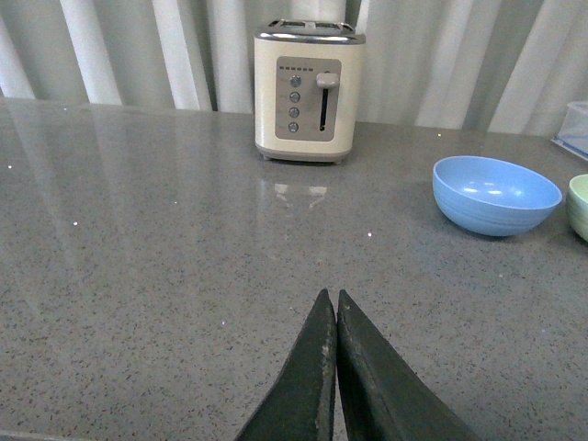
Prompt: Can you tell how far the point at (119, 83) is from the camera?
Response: 770 millimeters

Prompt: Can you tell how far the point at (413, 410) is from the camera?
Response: 61 millimeters

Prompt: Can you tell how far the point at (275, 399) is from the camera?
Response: 63 millimeters

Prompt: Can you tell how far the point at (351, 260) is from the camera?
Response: 369 millimeters

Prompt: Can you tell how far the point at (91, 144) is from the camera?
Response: 605 millimeters

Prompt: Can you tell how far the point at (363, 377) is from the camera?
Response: 70 millimeters

